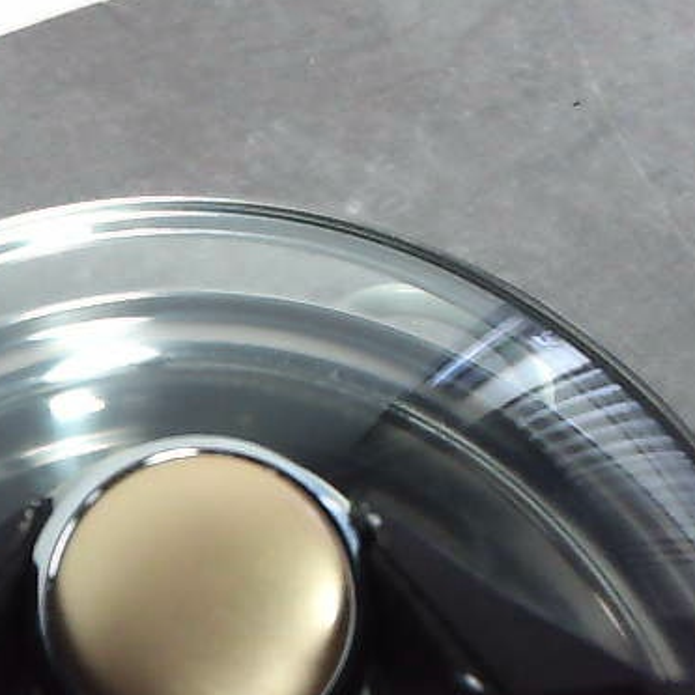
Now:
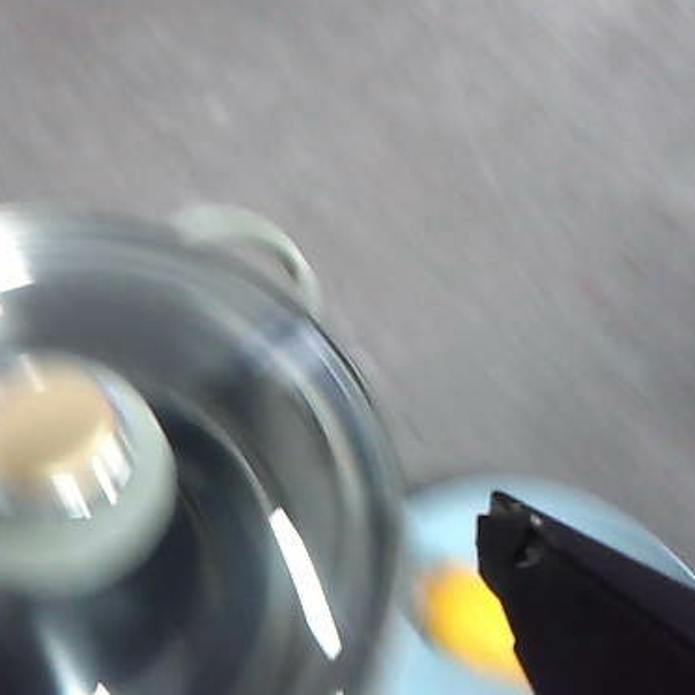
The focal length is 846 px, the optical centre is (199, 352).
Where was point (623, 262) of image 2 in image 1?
out of view
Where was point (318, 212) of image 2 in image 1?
hidden
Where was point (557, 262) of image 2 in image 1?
out of view
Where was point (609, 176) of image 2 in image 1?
out of view
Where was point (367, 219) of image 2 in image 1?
hidden
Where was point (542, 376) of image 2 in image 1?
out of view
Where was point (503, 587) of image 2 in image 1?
on the gripper
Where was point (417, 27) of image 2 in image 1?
[578, 112]
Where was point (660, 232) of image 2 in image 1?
out of view
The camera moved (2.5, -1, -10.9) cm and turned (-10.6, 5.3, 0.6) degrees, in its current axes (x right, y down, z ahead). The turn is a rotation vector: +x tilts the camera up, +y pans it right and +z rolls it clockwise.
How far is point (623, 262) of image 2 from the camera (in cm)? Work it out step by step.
In image 1: out of view, so can't triangulate
Depth by eye ≈ 52.6 cm
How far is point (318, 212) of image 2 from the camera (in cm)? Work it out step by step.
In image 1: hidden, so can't triangulate
Depth by eye ≈ 52.5 cm
